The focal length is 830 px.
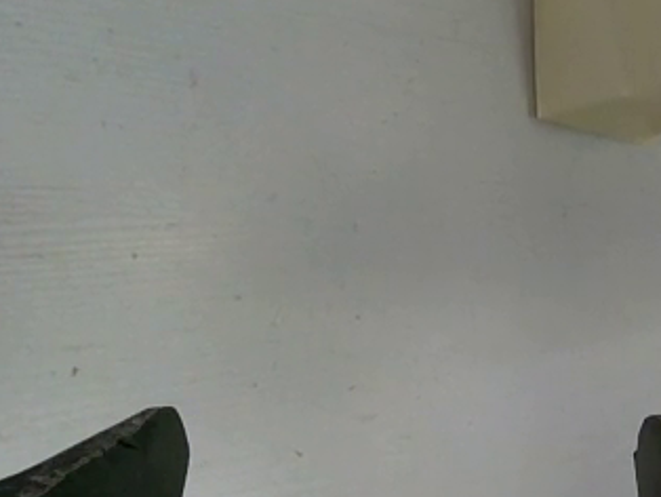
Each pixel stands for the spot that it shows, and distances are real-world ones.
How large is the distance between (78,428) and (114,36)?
0.139 meters

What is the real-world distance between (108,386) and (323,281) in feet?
0.325

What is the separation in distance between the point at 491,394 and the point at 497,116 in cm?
14.1

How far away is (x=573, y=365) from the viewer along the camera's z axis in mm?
436

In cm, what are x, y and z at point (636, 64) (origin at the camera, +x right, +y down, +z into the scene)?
(14.5, -8.8, 38.7)

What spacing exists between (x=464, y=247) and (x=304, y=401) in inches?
4.59

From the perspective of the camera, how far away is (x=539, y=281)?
0.428 meters

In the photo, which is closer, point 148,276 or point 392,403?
point 148,276

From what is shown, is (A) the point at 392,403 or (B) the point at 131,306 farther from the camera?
(A) the point at 392,403

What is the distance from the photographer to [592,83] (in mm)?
407

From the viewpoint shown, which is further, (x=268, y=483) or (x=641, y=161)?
(x=641, y=161)

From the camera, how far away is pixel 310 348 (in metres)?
0.343

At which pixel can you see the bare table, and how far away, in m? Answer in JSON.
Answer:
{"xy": [413, 436], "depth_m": 0.367}

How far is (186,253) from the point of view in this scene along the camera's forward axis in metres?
0.318

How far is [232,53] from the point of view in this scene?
0.341m

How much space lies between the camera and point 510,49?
0.434 meters

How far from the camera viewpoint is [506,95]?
1.410 ft

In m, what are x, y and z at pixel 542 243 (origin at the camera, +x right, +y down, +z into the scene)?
(0.113, -0.003, 0.433)
